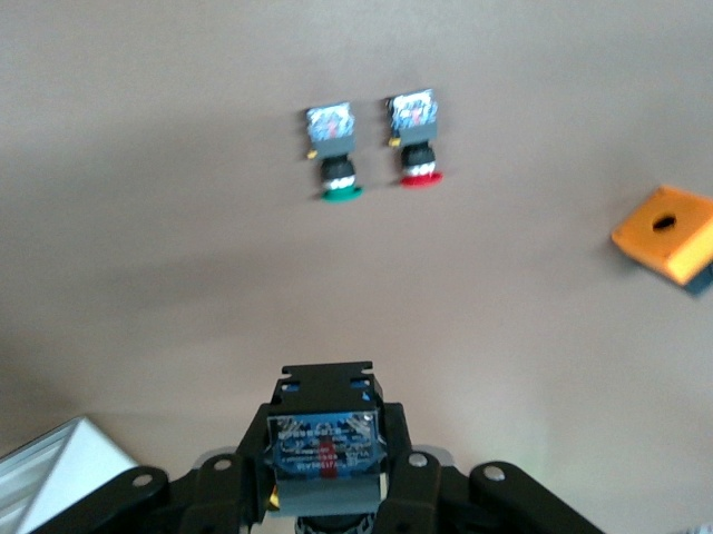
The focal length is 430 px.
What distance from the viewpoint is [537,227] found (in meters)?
0.444

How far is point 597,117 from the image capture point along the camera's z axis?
0.405 metres

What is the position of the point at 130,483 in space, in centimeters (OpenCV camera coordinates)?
(-5.6, 5.3, 10.5)

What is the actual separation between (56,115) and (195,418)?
12.70 inches

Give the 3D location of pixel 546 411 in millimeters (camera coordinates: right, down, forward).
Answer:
(247, 188, 565)

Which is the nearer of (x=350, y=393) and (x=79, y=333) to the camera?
(x=350, y=393)

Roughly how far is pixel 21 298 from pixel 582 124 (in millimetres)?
541

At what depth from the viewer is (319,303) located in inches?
17.26

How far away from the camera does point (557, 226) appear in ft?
1.471

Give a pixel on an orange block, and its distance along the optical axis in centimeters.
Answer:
(665,233), 41.3 centimeters

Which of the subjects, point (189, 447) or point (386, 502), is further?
point (189, 447)

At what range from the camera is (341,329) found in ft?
1.499

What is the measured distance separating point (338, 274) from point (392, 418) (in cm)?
29.0

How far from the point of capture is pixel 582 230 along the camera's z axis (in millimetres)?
455

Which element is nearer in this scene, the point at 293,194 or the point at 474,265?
the point at 293,194

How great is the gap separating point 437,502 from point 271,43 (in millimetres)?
341

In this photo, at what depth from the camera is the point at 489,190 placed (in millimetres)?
418

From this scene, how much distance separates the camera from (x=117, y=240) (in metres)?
0.378
